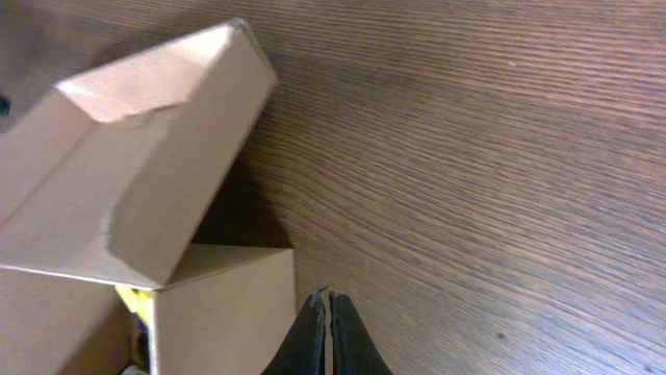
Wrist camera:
Can you tell how far point [471, 157] is from the camera? I need it in inches.
Answer:
6.7
Say the depth of point [342, 92]. I need it in inches.
Answer:
7.9
Which sits in front relative to the camera, point [402, 255] or point [191, 165]?
Answer:
point [191, 165]
